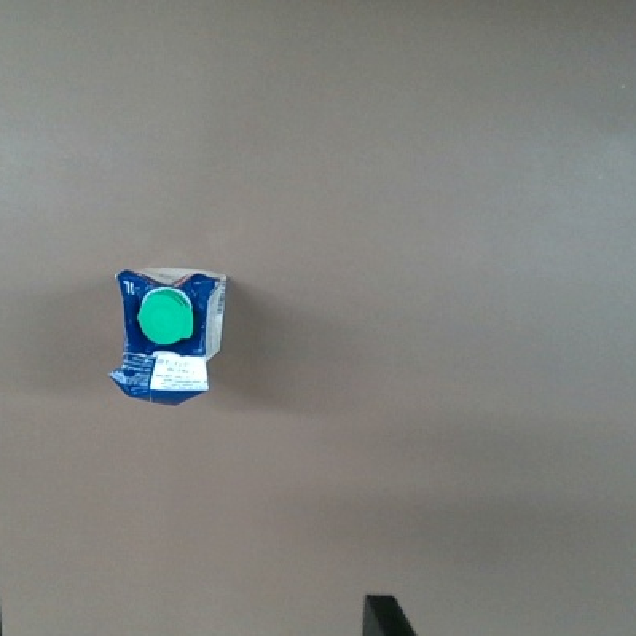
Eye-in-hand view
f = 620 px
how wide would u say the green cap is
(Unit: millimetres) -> 32 millimeters
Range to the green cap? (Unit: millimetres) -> 369 millimeters
